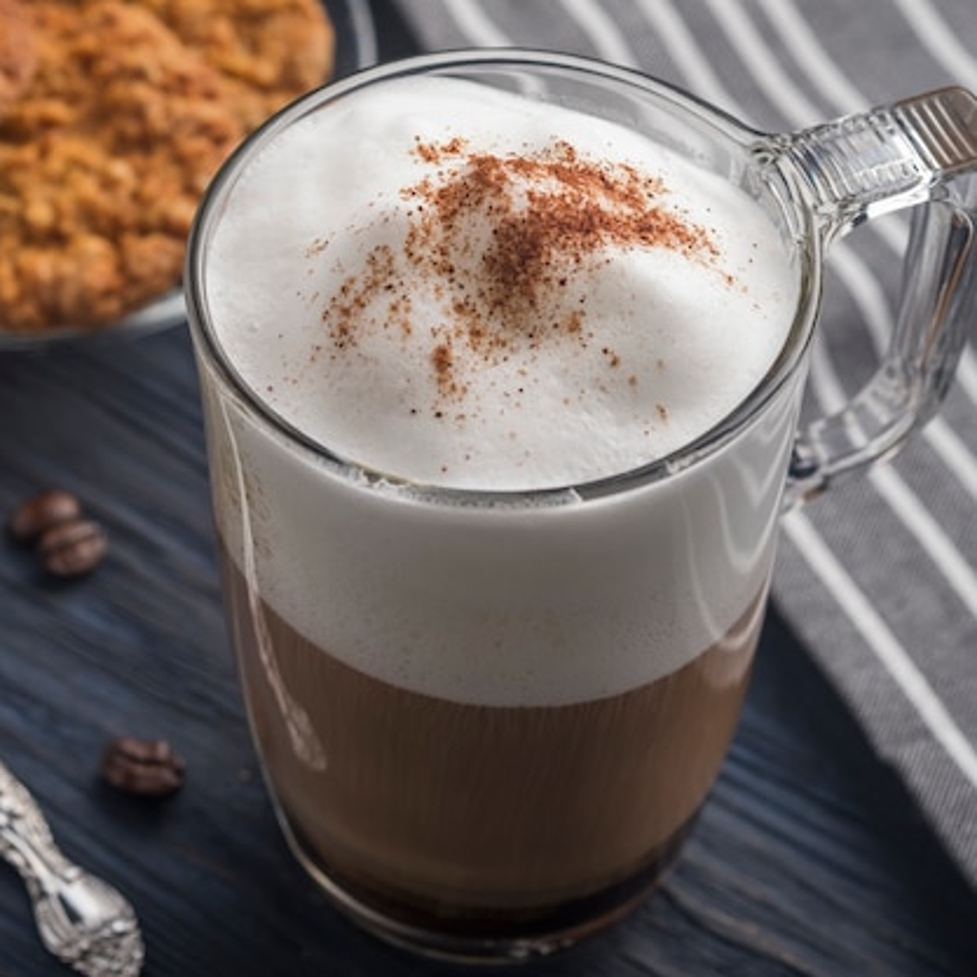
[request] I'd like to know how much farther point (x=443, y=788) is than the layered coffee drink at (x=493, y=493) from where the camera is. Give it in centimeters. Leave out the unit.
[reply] 5.6
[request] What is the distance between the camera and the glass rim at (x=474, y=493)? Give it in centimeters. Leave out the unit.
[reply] 34.4
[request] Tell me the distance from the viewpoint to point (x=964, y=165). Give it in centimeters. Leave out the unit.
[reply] 36.8
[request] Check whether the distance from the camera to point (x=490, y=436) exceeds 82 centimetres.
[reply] No
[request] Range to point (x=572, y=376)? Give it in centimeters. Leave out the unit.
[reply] 35.0
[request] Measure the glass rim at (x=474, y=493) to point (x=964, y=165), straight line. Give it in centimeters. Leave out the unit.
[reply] 7.5
